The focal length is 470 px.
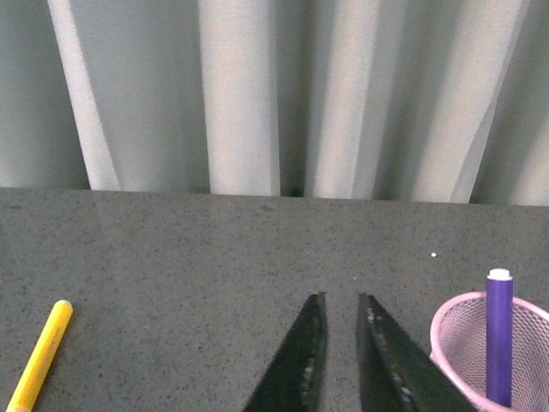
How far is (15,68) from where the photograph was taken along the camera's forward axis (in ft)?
1.633

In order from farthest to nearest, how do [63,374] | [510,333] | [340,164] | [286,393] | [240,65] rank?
[340,164] → [240,65] → [63,374] → [510,333] → [286,393]

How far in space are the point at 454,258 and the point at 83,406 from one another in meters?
0.366

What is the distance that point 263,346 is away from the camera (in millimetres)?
376

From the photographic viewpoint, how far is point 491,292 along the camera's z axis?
282 millimetres

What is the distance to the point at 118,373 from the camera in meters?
0.353

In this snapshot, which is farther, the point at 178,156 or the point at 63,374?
the point at 178,156

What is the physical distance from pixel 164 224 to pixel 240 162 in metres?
0.110

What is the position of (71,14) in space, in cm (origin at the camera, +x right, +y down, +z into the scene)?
(-18.5, -17.5, 43.1)

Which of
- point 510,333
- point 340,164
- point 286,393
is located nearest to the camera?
point 286,393

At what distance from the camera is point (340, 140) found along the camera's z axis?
0.521 metres

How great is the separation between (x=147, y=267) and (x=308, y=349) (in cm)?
40.0

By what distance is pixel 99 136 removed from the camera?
51.8cm

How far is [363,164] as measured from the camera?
541 millimetres

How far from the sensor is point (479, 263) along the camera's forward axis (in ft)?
1.544

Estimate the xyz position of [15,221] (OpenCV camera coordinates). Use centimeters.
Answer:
(-28.2, 1.7, 51.3)

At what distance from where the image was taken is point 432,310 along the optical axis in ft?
1.359

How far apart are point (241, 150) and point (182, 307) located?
19.8 cm

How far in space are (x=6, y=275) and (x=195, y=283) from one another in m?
0.178

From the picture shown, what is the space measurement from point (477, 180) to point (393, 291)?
24.5cm

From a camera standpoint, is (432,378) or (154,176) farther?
(154,176)

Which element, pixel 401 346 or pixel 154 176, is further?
pixel 154 176

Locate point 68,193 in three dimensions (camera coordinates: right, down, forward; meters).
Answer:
(-0.246, -0.015, 0.563)
